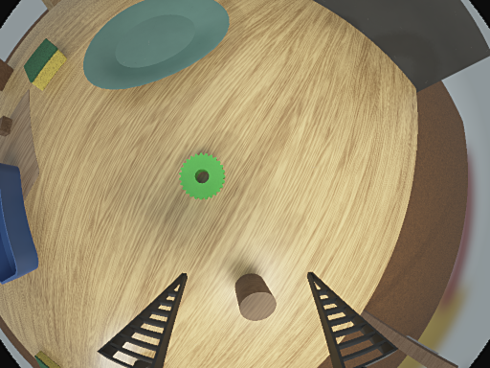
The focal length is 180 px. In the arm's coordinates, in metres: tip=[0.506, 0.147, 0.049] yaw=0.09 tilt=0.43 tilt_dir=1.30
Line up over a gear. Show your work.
Gear: at (202, 165)
Spot straight below the gripper: (239, 257)
Gap right in the image: about -0.031 m
Gap up in the image: about 0.082 m
Image right, in the arm's axes = (cos(yaw), sin(yaw)) = (cos(0.09), sin(0.09)) = (0.996, 0.090)
Image up, in the arm's axes = (-sin(yaw), cos(yaw)) = (-0.090, 0.996)
Move = gap right * image right + gap up * image up = -0.031 * (0.996, 0.090) + 0.082 * (-0.090, 0.996) = (-0.038, 0.079) m
Target = tip + move = (0.506, 0.147) + (-0.038, 0.079) = (0.468, 0.226) m
Distance to move = sqrt((-0.038)^2 + 0.079^2) = 0.088 m
Already lined up (within 0.02 m)? 0.088 >= 0.02, so no
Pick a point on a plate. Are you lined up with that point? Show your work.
Plate: at (153, 41)
Spot straight below the gripper: (239, 257)
Gap right in the image: about -0.107 m
Gap up in the image: about 0.243 m
Image right, in the arm's axes = (cos(yaw), sin(yaw)) = (cos(0.09), sin(0.09)) = (0.996, 0.090)
Image up, in the arm's axes = (-sin(yaw), cos(yaw)) = (-0.090, 0.996)
Move = gap right * image right + gap up * image up = -0.107 * (0.996, 0.090) + 0.243 * (-0.090, 0.996) = (-0.128, 0.232) m
Target = tip + move = (0.506, 0.147) + (-0.128, 0.232) = (0.378, 0.379) m
Distance to move = sqrt((-0.128)^2 + 0.232^2) = 0.265 m
Lined up (within 0.02 m)? 0.265 >= 0.02, so no
